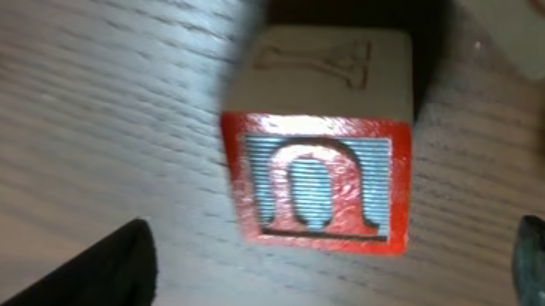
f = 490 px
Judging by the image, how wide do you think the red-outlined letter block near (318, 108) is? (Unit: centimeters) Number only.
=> 2.9
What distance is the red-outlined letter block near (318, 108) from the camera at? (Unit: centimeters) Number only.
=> 7.3
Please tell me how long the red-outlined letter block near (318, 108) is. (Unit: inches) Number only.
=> 1.6
